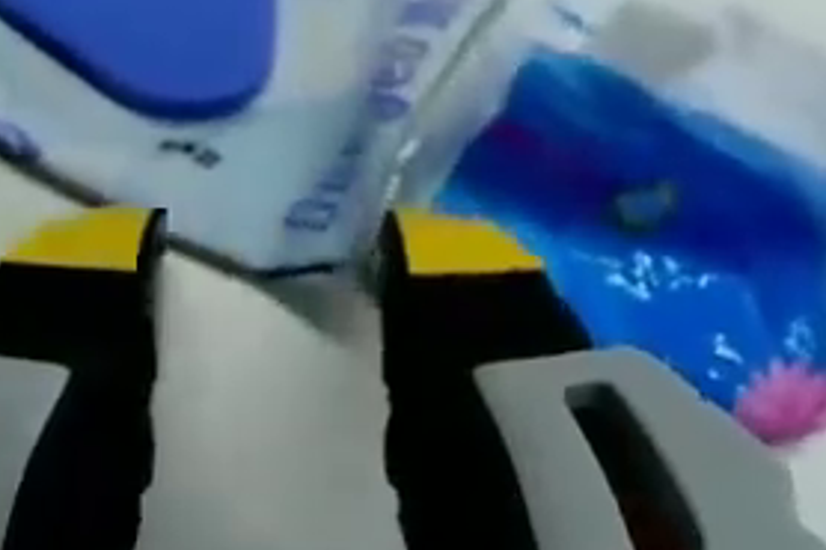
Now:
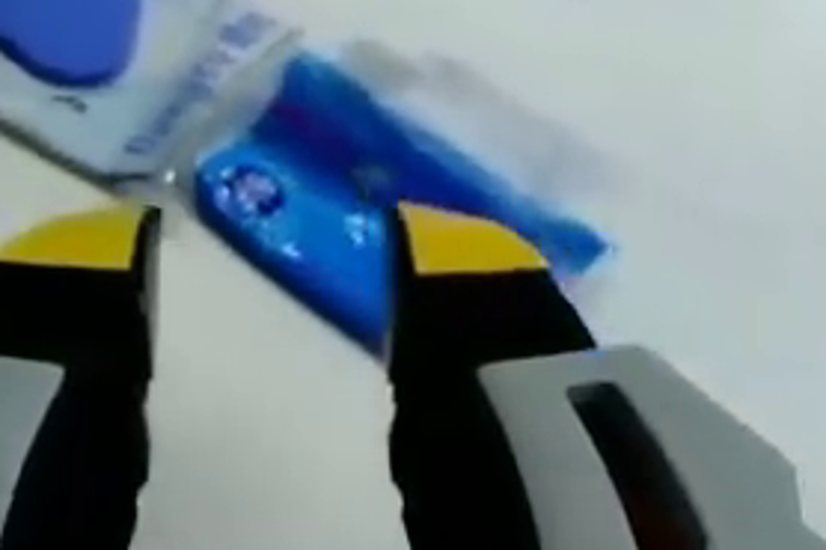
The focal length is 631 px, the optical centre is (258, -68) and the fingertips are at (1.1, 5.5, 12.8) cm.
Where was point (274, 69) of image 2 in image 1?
[497, 69]
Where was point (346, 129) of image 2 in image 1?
[611, 141]
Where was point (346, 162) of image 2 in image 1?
[606, 187]
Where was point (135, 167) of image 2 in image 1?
[312, 255]
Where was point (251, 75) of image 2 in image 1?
[461, 77]
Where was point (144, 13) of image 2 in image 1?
out of view
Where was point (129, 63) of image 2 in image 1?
[271, 77]
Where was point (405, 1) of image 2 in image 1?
out of view
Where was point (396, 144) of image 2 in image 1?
[685, 148]
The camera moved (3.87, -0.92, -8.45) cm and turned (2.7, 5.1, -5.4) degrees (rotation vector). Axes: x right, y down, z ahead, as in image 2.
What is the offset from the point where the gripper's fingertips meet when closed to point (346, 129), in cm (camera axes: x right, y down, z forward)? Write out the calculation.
Same point in image 1: (611, 141)
Lens distortion: too large to triangulate
Depth by eye ~ 20.5 cm
Right of the camera ~ 3.0 cm
Down from the camera ~ 6.7 cm
From the fingertips = (right, down, depth) - fingertips = (3.0, 6.7, 20.5) - (1.1, 5.5, 12.8) = (1.9, 1.2, 7.7) cm
Would closing now pinch that exact spot? no
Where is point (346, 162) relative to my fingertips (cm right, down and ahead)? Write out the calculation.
Same point in image 1: (606, 187)
Lens distortion: too large to triangulate
Depth by eye ~ 20.7 cm
Right of the camera ~ 3.0 cm
Down from the camera ~ 7.9 cm
From the fingertips = (right, down, depth) - fingertips = (3.0, 7.9, 20.7) - (1.1, 5.5, 12.8) = (1.9, 2.4, 7.9) cm
Would closing now pinch that exact spot? no
